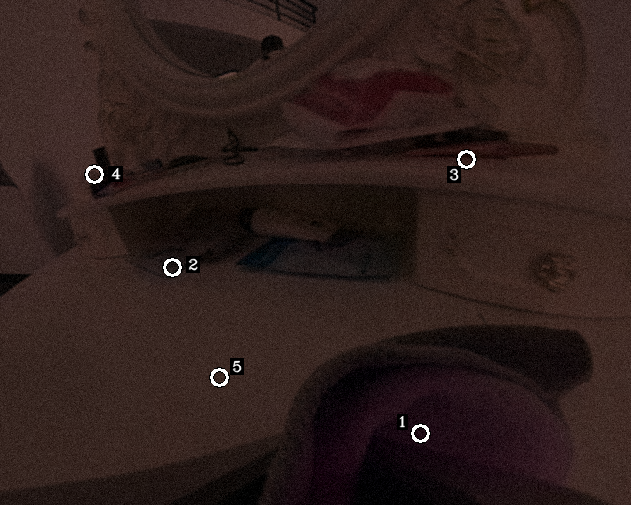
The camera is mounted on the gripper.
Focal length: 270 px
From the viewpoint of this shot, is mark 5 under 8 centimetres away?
no
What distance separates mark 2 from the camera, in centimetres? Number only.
28.0
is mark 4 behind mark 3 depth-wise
yes
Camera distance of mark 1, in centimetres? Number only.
8.3
